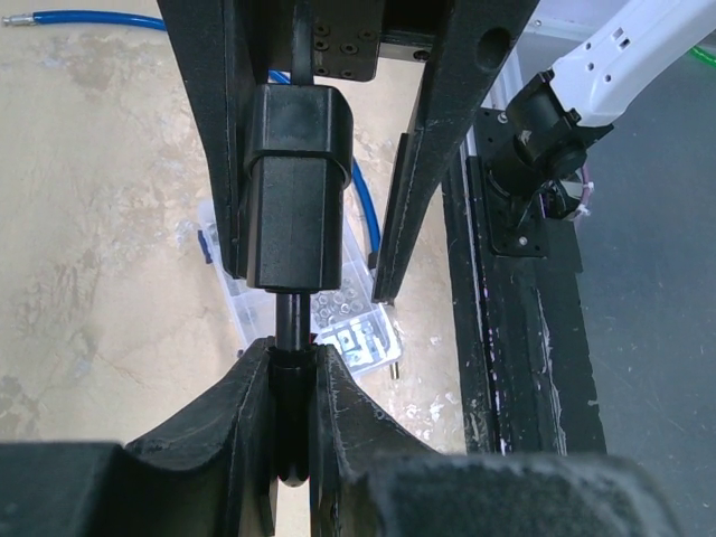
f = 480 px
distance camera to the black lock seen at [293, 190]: 11.1 cm
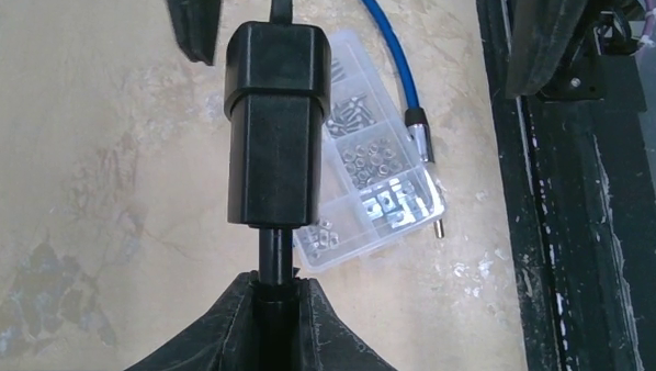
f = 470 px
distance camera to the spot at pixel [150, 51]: 48.6 cm
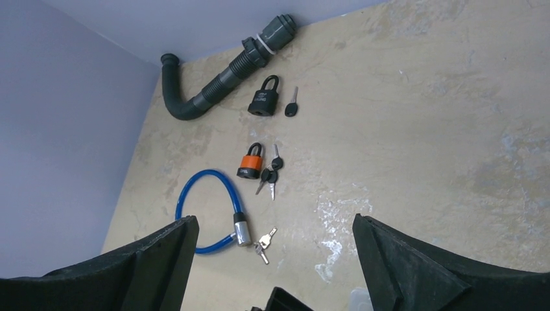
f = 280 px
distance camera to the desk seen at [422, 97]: 39.3 cm
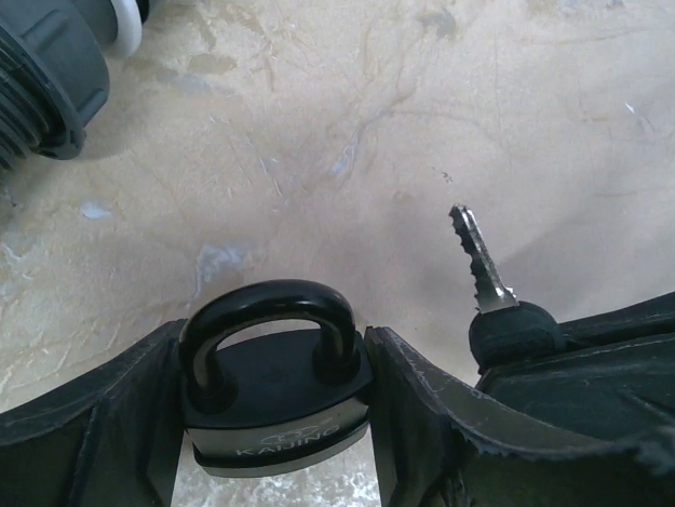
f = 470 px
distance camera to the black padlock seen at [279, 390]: 11.3 cm
